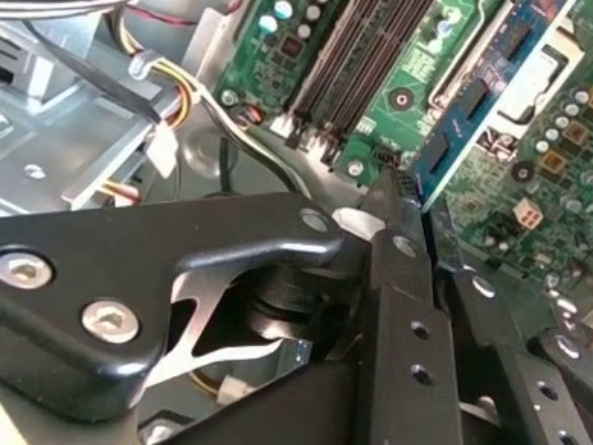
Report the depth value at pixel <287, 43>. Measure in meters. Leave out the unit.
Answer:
0.283
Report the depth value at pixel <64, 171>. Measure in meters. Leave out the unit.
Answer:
0.204
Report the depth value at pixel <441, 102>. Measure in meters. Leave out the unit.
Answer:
0.291
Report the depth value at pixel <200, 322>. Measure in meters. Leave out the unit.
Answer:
0.101
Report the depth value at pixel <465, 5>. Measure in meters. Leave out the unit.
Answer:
0.272
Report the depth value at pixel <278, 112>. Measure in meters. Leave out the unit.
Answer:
0.306
